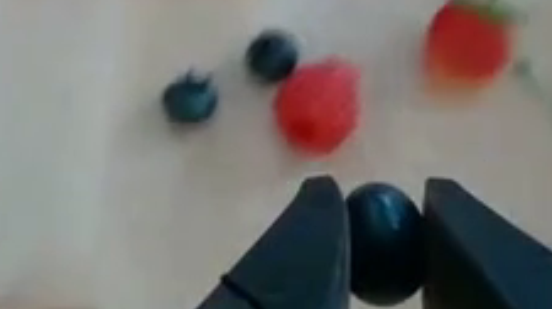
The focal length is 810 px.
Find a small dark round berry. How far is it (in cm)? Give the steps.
Position in the image: (383, 236)
Edges: (384, 184), (387, 304)
Span in the image = √((387 − 384)² + (304 − 184)²) = 120 px
Physical span ≈ 1.6 cm
Depth = focal length × physical span / span in the image = 810 × 1.6 / 120 = 10.8 cm
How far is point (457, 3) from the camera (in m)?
0.23
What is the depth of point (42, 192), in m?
0.22
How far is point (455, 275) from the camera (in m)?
0.09
